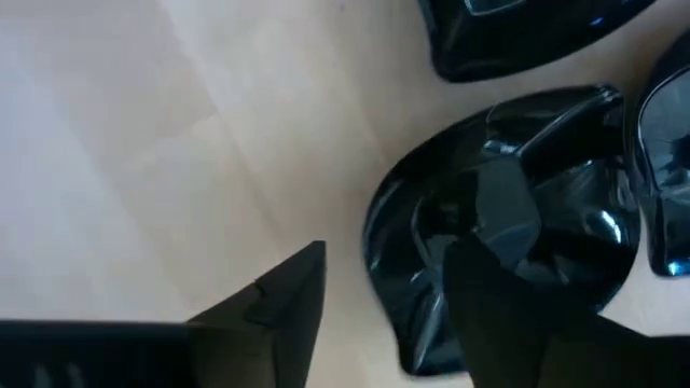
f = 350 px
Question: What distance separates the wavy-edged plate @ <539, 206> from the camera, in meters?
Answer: around 0.131 m

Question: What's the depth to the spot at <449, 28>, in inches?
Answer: around 4.4 in

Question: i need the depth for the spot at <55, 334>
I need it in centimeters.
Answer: around 3.4 cm

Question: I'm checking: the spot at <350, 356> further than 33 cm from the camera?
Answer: no

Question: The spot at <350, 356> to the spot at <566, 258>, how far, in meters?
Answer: around 0.098 m

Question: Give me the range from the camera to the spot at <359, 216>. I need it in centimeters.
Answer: around 13.4 cm

